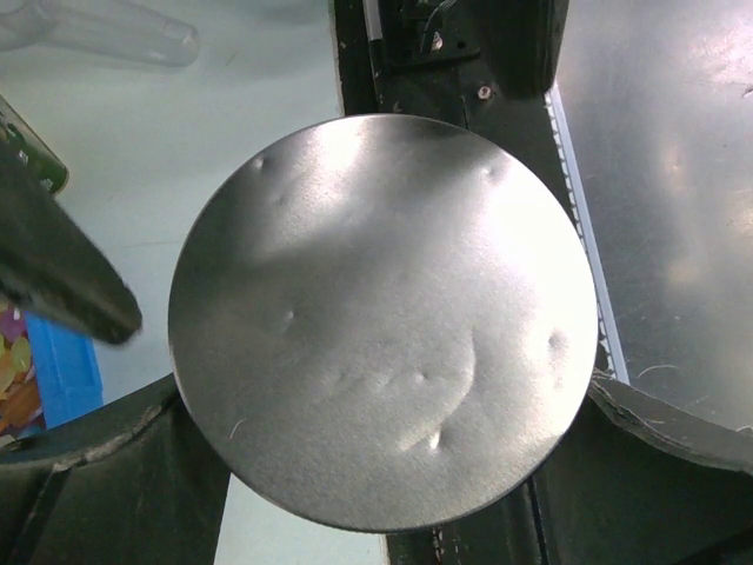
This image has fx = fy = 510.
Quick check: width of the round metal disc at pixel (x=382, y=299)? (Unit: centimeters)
7.9
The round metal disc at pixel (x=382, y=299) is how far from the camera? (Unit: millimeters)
95
